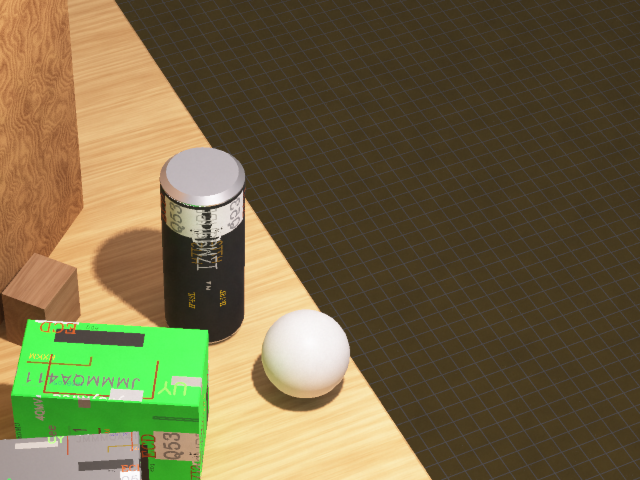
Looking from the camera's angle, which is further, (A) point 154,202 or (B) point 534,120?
(B) point 534,120

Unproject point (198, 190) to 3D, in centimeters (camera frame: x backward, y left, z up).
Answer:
(-111.8, 7.4, 3.0)

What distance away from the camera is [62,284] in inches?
46.44

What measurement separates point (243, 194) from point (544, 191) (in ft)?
5.190

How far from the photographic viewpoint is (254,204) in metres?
2.630

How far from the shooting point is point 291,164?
8.838ft

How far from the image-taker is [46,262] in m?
1.193

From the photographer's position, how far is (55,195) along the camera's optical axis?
1241 millimetres

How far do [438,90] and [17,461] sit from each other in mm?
1974

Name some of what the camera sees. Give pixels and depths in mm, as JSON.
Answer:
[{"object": "box", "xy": [117, 389], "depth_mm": 1078}, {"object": "can", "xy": [203, 241], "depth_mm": 1136}]

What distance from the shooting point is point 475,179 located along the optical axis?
2.684 meters

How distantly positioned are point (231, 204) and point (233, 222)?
0.055ft

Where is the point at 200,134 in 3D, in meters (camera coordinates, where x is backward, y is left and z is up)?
(-1.356, 0.089, 0.078)

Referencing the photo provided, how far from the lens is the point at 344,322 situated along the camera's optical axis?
247.2 cm

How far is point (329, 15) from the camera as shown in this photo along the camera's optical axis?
9.680 ft

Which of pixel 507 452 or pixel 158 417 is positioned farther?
pixel 507 452

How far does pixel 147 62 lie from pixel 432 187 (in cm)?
129.1
